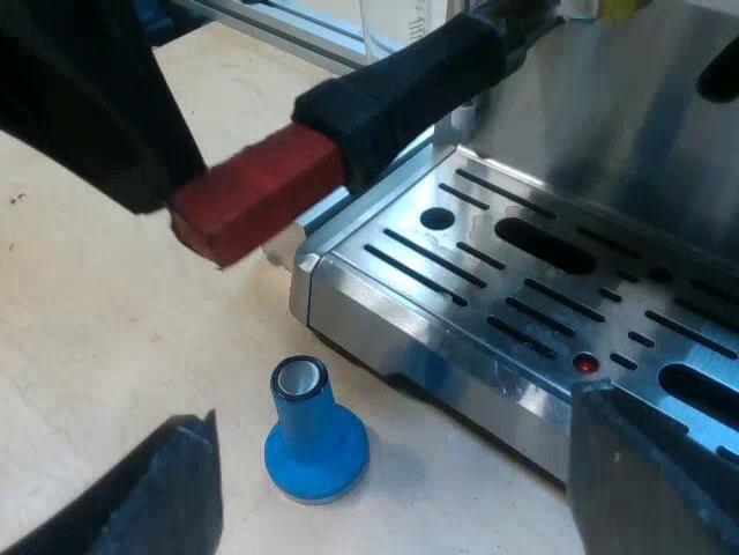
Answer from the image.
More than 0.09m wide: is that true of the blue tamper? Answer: nope
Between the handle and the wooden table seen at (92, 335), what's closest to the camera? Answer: handle
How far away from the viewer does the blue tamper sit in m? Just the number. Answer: 0.316
